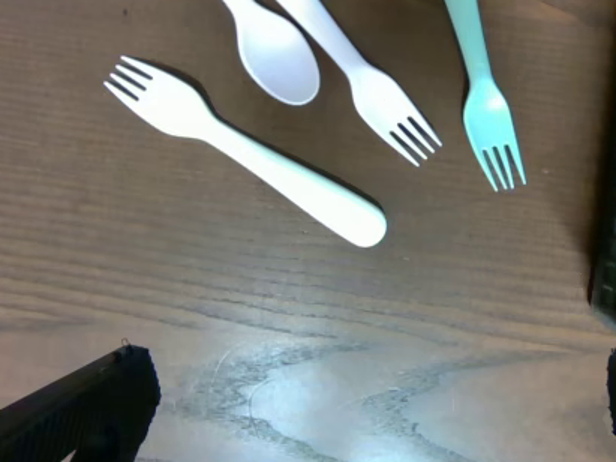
Q: Would moving the gripper rightward in the image take it from the teal fork at column 487, row 120 toward the white fork at column 158, row 96?
A) no B) yes
A: A
Q: Which way would you flick the white fork at column 158, row 96, right or left from the camera's view, to shrink its gap to the teal fork at column 487, row 120?
A) left B) right
A: B
